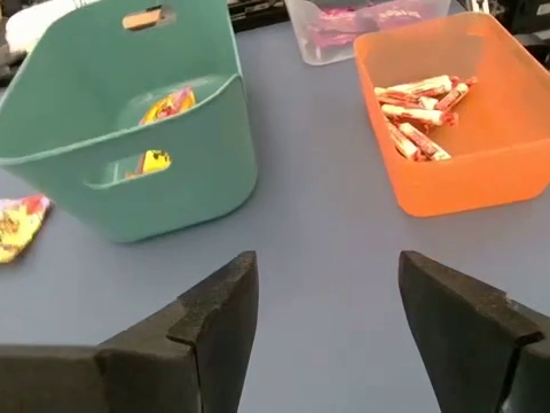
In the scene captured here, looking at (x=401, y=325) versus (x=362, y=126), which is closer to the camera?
(x=401, y=325)

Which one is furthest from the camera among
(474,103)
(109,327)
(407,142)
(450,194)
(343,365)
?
(474,103)

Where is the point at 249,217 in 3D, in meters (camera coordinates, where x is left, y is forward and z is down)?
(0.022, 0.323, 0.010)

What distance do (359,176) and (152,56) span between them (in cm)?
29.7

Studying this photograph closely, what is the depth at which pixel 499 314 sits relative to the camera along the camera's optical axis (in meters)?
0.065

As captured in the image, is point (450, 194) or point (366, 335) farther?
point (450, 194)

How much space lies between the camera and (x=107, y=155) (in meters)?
0.242

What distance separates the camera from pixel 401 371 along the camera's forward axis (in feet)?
0.711

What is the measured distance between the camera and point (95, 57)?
42.3 cm

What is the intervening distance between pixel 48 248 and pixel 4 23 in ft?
14.819

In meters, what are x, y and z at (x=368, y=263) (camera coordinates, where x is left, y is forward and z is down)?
(-0.069, 0.269, 0.042)

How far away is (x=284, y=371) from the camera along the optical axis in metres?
0.233

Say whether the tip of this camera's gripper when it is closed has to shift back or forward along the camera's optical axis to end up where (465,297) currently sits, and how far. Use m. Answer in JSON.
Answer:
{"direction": "back", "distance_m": 0.036}

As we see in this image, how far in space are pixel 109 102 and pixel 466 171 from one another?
394 mm

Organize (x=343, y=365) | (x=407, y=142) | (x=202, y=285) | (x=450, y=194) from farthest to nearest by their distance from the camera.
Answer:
(x=407, y=142), (x=450, y=194), (x=343, y=365), (x=202, y=285)

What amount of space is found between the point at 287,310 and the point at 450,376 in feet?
0.621

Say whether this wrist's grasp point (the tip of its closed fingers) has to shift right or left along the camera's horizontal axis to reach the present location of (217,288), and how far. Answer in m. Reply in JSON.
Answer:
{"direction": "left", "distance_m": 0.028}

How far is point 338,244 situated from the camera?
28.5 centimetres

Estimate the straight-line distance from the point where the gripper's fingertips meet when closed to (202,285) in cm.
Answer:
4.2

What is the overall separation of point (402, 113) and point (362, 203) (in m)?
0.100

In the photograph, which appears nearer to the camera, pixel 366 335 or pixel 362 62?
pixel 366 335

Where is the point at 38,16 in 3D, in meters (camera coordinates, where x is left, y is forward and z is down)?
(1.010, 1.637, -0.811)

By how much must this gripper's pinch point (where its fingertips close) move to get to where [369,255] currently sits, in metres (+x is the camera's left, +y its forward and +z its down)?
(-0.055, 0.165, 0.016)

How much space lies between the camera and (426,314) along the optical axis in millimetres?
86

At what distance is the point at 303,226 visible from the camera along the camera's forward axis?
304mm

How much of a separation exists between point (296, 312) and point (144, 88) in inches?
14.05

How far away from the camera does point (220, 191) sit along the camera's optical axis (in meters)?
0.298
